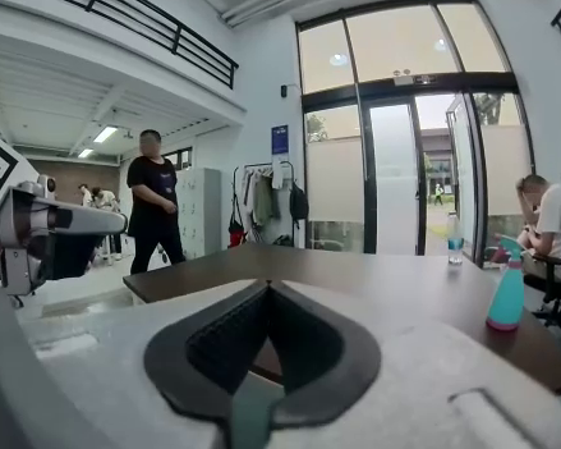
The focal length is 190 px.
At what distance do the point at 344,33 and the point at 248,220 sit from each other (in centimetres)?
347.2

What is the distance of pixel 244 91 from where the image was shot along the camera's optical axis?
2.90m

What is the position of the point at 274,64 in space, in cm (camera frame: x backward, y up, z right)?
(-260.2, 265.0, -8.3)

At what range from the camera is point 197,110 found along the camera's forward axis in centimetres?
231.8

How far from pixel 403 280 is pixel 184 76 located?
2.79 meters

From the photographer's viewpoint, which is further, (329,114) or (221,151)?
(221,151)

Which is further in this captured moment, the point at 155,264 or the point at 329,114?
the point at 155,264

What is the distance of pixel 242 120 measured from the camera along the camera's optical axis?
295.9cm

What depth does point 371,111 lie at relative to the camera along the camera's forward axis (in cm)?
237.7

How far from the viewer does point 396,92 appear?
6.931 feet

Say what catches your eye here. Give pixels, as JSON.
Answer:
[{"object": "spray bottle", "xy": [506, 294]}, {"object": "water bottle", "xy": [456, 239]}]

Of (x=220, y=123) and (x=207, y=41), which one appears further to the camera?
(x=220, y=123)

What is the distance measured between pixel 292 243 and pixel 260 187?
867mm

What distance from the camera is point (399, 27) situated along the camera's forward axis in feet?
6.09

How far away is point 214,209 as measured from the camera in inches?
128.93

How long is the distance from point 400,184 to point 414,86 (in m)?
1.39

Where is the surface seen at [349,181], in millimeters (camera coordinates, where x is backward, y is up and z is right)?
(-2699, 604, 1002)

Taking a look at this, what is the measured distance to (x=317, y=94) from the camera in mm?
2594
